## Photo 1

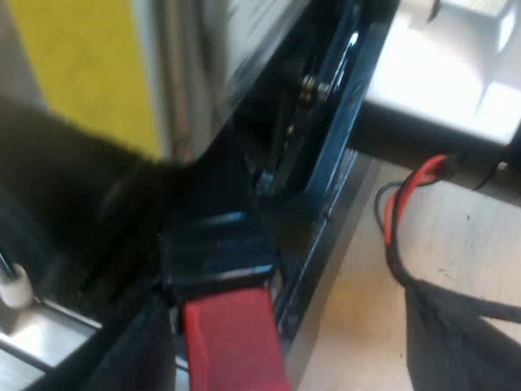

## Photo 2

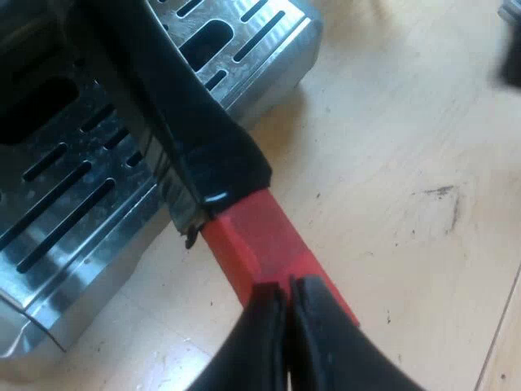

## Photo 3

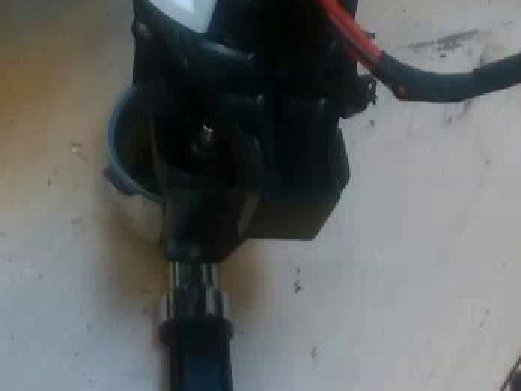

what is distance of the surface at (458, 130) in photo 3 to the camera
15.0 inches.
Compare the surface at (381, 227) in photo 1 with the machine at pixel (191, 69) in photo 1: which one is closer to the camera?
The machine at pixel (191, 69) in photo 1.
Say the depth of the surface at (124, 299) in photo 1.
10.3 inches.
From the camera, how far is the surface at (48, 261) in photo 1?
10.2 inches.
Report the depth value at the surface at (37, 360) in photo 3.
12.3 inches.
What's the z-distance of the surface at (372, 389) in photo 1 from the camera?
11.7 inches.
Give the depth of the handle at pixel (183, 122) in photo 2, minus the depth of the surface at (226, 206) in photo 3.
-3.9 inches.
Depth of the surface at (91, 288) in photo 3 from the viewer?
12.8 inches.
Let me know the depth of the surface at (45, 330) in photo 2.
9.1 inches.
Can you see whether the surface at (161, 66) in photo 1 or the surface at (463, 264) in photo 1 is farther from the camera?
The surface at (463, 264) in photo 1.
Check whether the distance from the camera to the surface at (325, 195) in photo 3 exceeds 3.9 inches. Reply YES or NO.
YES.
